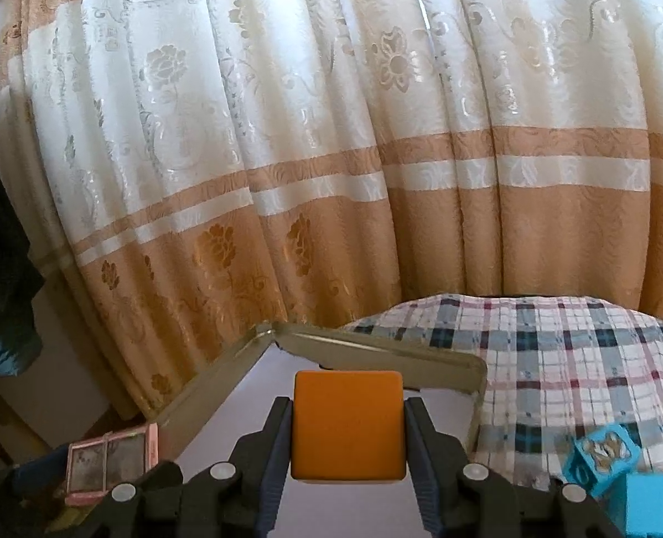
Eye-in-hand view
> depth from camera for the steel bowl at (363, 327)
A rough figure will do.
no steel bowl visible
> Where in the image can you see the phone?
can't see any phone
> Is distance camera to the orange cube at (348, 428) smaller than 9 inches? Yes or no?
yes
